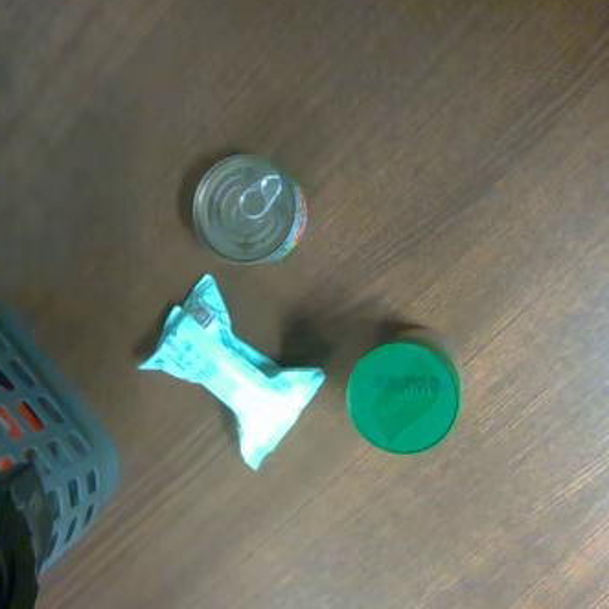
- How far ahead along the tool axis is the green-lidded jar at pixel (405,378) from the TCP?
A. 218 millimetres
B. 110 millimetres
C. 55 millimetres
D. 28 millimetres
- A.
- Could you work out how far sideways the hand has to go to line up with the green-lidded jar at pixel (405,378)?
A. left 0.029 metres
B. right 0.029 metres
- B.
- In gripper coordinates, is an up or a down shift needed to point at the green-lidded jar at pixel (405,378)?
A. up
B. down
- B.
